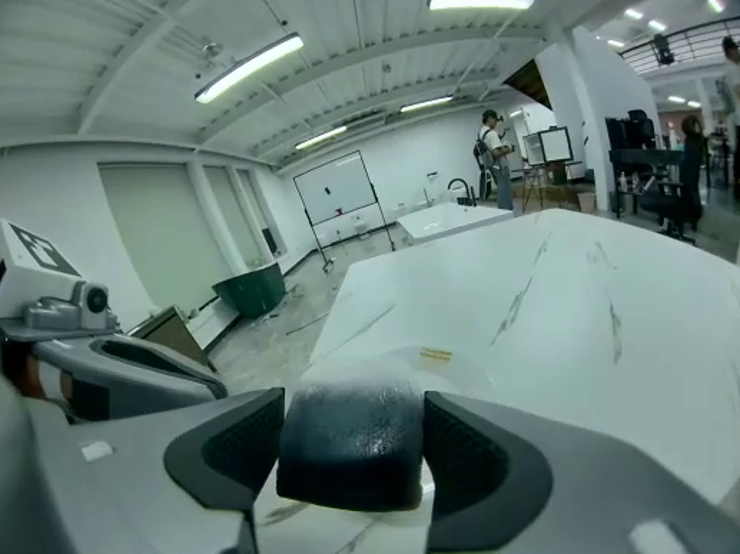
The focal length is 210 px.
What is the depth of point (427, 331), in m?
0.275
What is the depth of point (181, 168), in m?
2.604
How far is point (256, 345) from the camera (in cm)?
218.5
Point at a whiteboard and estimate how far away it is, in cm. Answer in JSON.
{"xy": [334, 189], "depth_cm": 351.3}
